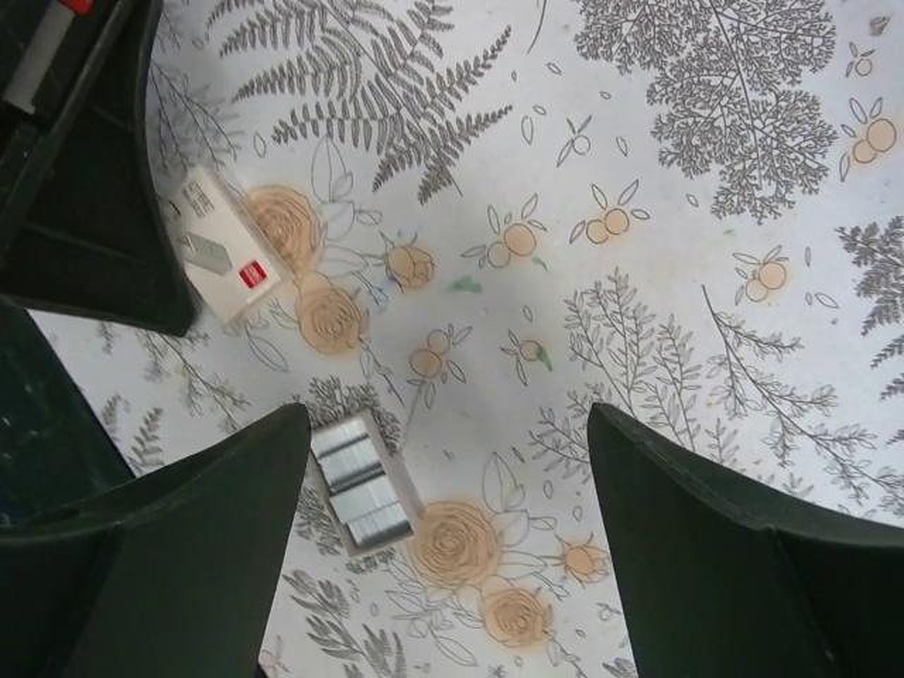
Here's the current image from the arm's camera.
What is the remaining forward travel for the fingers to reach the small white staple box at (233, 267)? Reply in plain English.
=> Estimated 7.6 centimetres.
